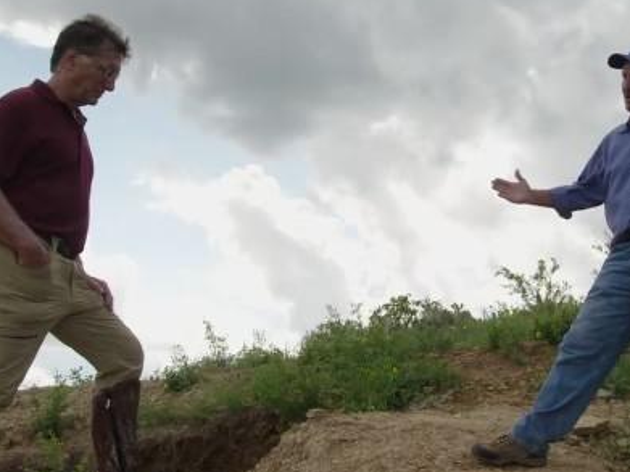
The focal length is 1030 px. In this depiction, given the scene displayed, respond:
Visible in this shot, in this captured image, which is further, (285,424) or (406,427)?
(285,424)

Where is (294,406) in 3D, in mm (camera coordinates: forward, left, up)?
(6975, 142, -1161)

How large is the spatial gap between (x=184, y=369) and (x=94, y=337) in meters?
3.86

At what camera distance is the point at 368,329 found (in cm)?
808

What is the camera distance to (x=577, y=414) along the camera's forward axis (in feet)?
14.8

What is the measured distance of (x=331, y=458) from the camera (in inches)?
209

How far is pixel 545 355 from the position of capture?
7.48m

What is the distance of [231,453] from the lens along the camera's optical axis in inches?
278

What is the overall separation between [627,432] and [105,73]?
3.27m

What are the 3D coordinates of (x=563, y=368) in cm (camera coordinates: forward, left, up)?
(456, -111, -59)

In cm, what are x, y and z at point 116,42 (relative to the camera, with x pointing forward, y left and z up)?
(439, 84, 82)

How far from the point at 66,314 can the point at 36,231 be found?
38cm

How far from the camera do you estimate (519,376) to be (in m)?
7.12

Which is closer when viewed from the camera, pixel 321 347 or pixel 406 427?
pixel 406 427

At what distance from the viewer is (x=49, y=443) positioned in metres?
7.12

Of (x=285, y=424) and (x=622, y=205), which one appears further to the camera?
(x=285, y=424)

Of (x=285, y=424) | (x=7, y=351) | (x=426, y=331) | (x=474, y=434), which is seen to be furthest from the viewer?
(x=426, y=331)

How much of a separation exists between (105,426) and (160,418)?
2.87 meters

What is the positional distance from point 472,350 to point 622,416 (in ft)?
6.65

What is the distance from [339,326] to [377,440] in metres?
3.06

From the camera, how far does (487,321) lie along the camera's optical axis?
8574 mm

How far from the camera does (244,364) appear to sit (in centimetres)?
847

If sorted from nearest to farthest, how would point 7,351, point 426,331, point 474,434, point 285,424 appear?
point 7,351 < point 474,434 < point 285,424 < point 426,331
